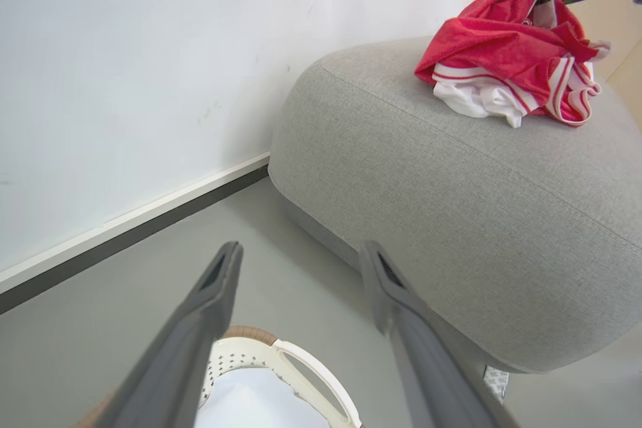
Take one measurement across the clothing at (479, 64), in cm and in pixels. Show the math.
Actual size ~ 18.6 cm
Opposite edges: (417, 64), (592, 64)
Size in the image = 592 - 417 = 175 px
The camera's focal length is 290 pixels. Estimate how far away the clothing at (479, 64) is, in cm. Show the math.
Depth = focal length * actual size / size in the image = 290 * 18.6 / 175 = 30.8 cm
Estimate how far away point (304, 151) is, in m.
0.462
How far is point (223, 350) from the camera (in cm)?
31.7
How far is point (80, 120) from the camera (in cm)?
34.4
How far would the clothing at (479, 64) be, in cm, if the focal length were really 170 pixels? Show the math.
Depth = focal length * actual size / size in the image = 170 * 18.6 / 175 = 18.1 cm
